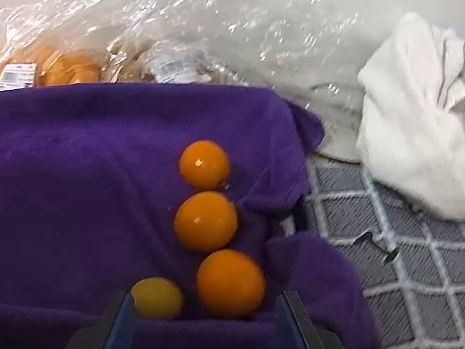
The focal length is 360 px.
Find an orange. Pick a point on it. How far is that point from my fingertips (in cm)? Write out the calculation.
Where the fingertips would meet: at (207, 306), depth ≈ 12.9 cm
Orange: at (230, 280), depth ≈ 15.9 cm
Forward = object depth − fingertip depth = 15.9 − 12.9 = 3.0 cm
Right of the fingertips ≈ 1.1 cm
Down from the fingertips ≈ -0.4 cm
Total distance = √(forward² + right² + down²) = √(3.0² + 1.1² + (-0.4)²) = 3.2 cm
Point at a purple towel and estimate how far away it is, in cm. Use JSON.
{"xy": [68, 195], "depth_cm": 23.1}
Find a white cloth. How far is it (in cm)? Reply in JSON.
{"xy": [431, 86], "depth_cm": 21.1}
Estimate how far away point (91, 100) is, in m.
0.278
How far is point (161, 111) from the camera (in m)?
0.279
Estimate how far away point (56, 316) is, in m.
0.137
